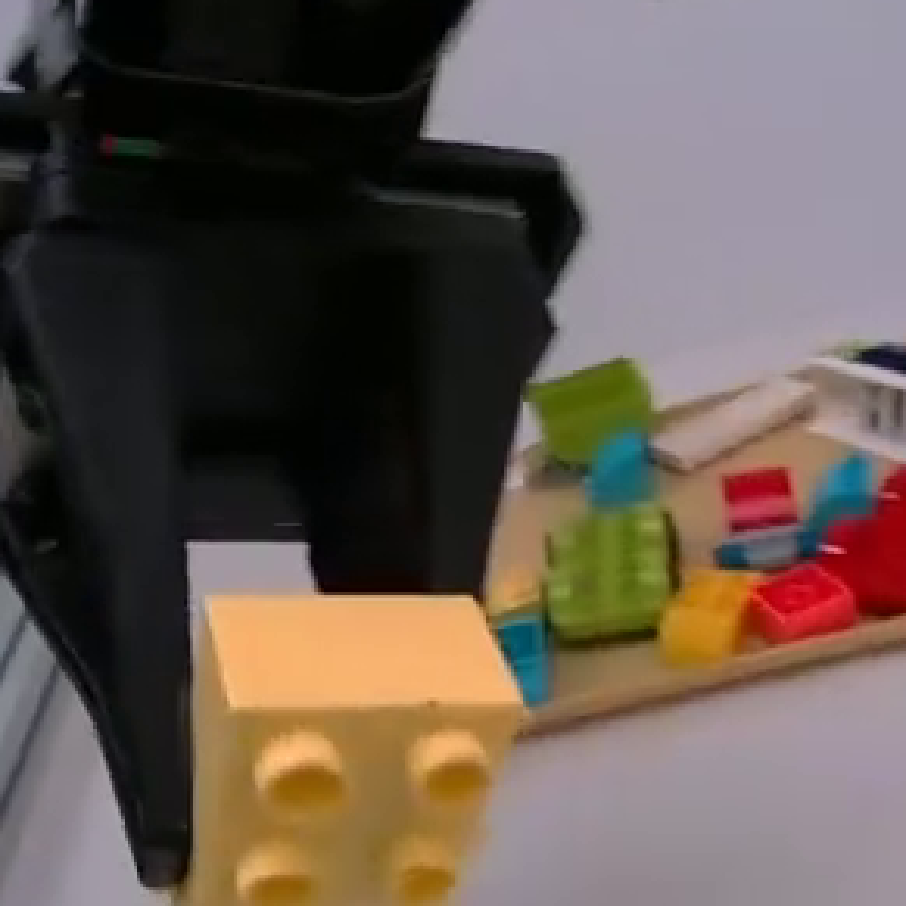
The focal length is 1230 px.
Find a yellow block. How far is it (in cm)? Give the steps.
Position in the image: (356, 695)
Edges: (194, 765), (499, 765)
Apparent span = 499 - 194 = 305 px
Physical span ≈ 3.2 cm
Distance = focal length × physical span / apparent span = 1230 × 3.2 / 305 = 12.9 cm
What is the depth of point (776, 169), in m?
0.774
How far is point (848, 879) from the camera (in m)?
0.412
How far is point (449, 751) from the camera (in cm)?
12.5
